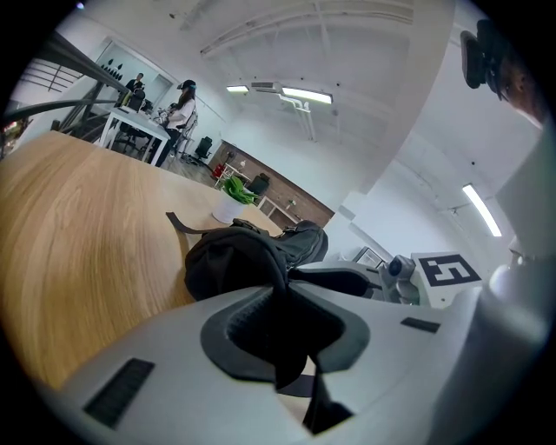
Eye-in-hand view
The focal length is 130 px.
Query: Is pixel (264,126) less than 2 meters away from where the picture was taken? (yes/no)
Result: No.
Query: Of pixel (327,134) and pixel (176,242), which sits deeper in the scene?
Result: Pixel (327,134).
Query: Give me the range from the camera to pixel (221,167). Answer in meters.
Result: Around 4.29 meters.
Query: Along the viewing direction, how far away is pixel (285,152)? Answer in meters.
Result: Around 3.60 meters.
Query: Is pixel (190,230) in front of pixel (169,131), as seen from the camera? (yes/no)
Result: Yes.
